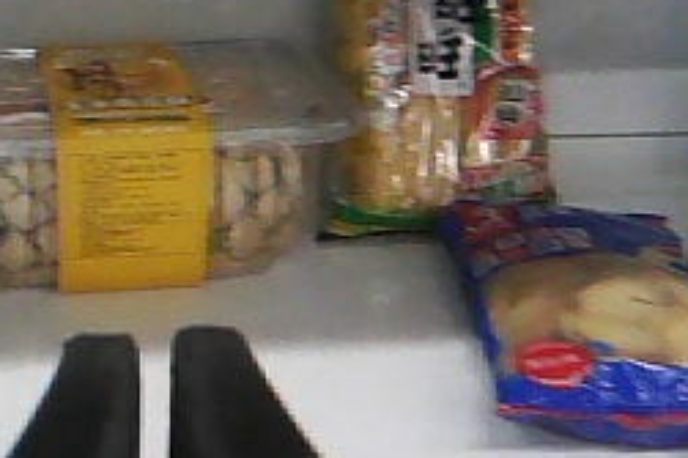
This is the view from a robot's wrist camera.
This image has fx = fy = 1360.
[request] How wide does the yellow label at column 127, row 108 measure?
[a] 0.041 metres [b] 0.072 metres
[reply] b
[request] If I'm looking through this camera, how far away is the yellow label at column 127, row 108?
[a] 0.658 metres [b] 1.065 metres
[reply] a
